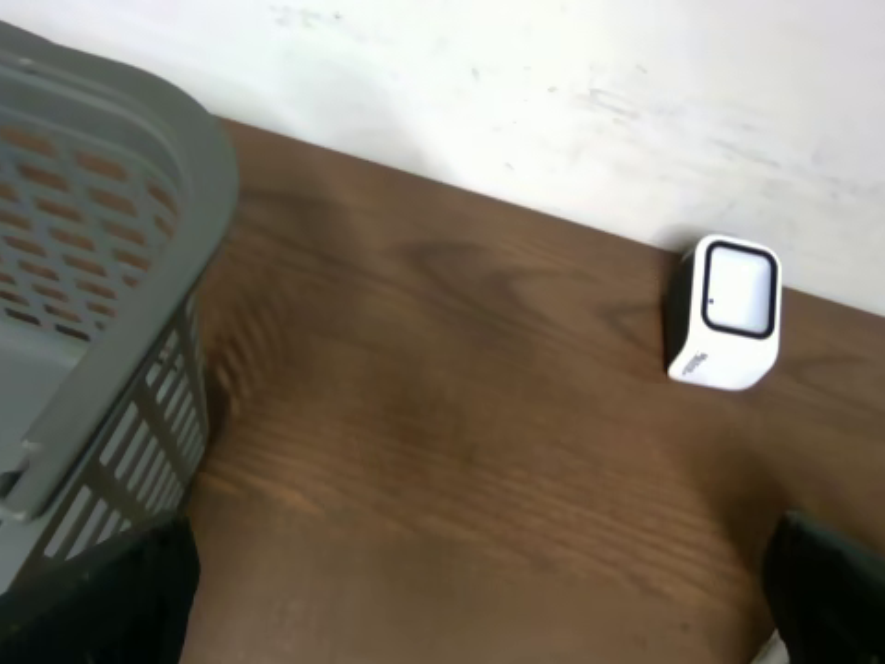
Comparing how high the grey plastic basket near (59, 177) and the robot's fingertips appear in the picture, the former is higher.
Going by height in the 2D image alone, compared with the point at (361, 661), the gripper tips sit higher.
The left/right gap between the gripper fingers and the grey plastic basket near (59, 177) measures 23.4 centimetres left.
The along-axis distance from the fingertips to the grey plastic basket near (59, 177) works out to 26.7 centimetres.
